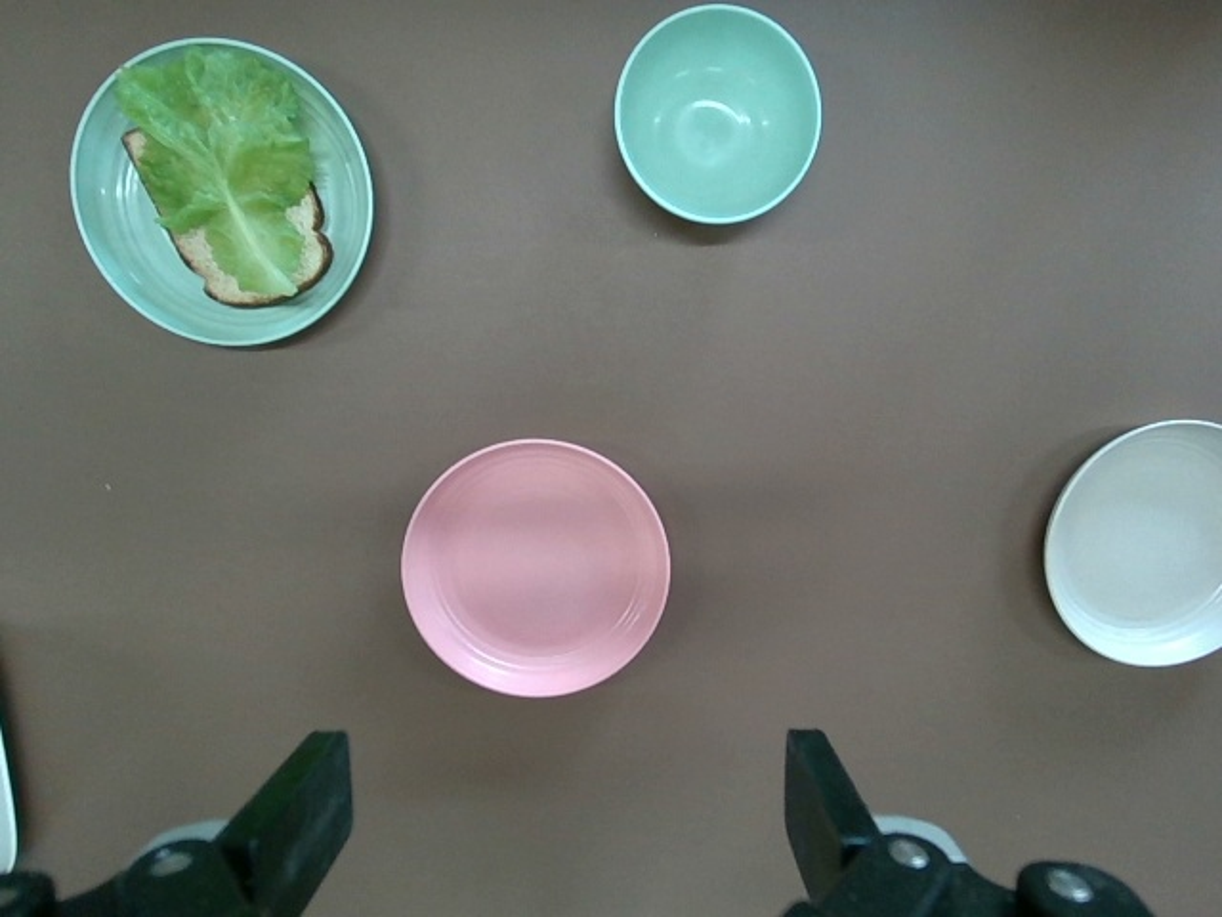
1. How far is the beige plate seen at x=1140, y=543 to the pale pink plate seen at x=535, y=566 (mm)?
481 mm
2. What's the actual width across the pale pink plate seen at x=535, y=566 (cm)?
20.1 cm
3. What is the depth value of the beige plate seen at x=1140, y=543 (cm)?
58.5 cm
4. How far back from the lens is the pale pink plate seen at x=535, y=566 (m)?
0.573 m
